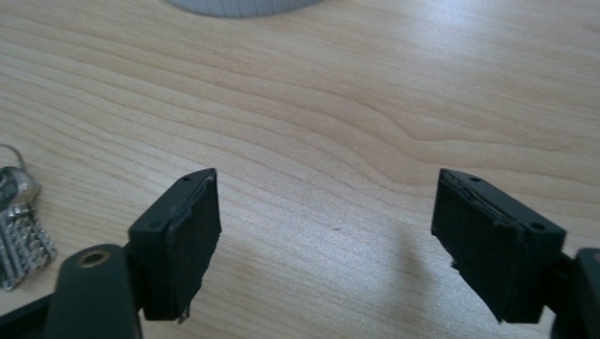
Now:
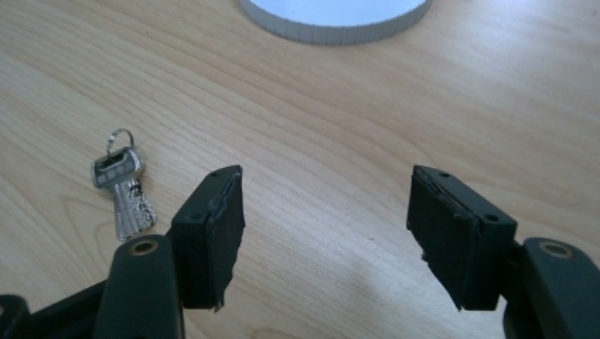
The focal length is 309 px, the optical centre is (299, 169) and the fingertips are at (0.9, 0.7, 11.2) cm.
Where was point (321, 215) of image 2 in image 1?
[270, 210]
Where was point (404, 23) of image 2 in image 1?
out of view
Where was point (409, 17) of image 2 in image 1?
out of view
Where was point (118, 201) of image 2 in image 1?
out of view
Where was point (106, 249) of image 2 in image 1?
out of view
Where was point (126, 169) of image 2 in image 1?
[6, 195]
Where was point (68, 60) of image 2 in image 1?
out of view
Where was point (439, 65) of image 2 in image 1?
[388, 19]
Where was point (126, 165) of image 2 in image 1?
[6, 190]
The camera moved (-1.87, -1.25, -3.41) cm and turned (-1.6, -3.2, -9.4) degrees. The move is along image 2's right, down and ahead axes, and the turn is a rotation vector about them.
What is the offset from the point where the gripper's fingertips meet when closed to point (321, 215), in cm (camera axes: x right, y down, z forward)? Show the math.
In image 1: (270, 210)
Lens distortion: small
Without the rotation = (270, 210) rotated by (1.6, 3.2, 9.4) degrees = (282, 197)
Parallax in x = 282 - 321 = -39 px
Pixels from centre = 282 - 299 = -17 px
Depth = (focal length * move right - pixels from centre * move ahead) / parallax = (309 * (-1.87) - (-17) * (-3.41)) / (-39) = (-577.83 - 57.97) / (-39) = -635.8 / (-39) = 16.3 cm
Right of the camera = (x - centre x) * depth / focal length = (321 - 299) * 16.3 / 309 = 1.2 cm
Down from the camera = (y - centre y) * depth / focal length = (215 - 169) * 16.3 / 309 = 2.4 cm
From the fingertips = (right, down, depth) - fingertips = (1.2, 2.4, 16.3) - (0.9, 0.7, 11.2) = (0.3, 1.7, 5.1) cm
Is that point where the fingertips would close? no
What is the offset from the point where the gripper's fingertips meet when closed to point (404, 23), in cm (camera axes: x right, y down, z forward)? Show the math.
In image 1: out of view, so can't triangulate
Estimated depth: about 22.0 cm
Right of the camera = (x - centre x) * depth / focal length = (404 - 299) * 22.0 / 309 = 7.5 cm
Down from the camera = (y - centre y) * depth / focal length = (23 - 169) * 22.0 / 309 = -10.4 cm
From the fingertips = (right, down, depth) - fingertips = (7.5, -10.4, 22.0) - (0.9, 0.7, 11.2) = (6.6, -11.1, 10.8) cm
Is that point where the fingertips would close? no
